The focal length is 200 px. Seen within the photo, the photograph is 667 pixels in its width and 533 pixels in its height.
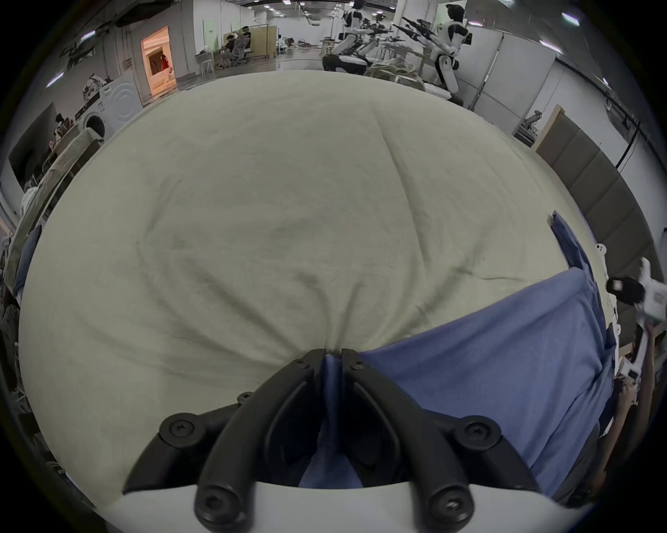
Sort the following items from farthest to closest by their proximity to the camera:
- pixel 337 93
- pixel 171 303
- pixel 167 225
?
pixel 337 93, pixel 167 225, pixel 171 303

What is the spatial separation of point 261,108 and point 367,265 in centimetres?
30.7

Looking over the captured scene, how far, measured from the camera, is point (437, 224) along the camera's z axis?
0.490 feet

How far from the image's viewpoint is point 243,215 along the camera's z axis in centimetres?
13.1

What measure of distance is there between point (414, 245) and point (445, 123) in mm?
374

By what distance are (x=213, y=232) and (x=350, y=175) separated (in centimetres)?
12.2

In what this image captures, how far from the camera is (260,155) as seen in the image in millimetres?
167

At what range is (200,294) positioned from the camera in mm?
108

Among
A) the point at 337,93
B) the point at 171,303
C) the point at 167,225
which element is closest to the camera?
the point at 171,303

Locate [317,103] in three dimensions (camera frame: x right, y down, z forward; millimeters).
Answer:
(-27, -272, 253)

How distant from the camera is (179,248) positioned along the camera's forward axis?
11.4 centimetres

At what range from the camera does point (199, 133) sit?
194 mm

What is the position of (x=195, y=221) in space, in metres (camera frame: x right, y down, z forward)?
(-0.106, -0.035, 0.125)

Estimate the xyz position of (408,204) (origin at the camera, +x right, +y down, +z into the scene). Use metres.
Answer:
(0.063, -0.053, 0.154)

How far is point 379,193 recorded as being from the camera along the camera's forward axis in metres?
0.156

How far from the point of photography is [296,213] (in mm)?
137

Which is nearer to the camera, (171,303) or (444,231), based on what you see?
(171,303)

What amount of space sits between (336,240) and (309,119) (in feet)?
0.677

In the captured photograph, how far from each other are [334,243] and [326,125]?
187 mm

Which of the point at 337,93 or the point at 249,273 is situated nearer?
the point at 249,273

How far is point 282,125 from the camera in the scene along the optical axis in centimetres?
20.4

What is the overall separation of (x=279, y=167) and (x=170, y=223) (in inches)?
4.20
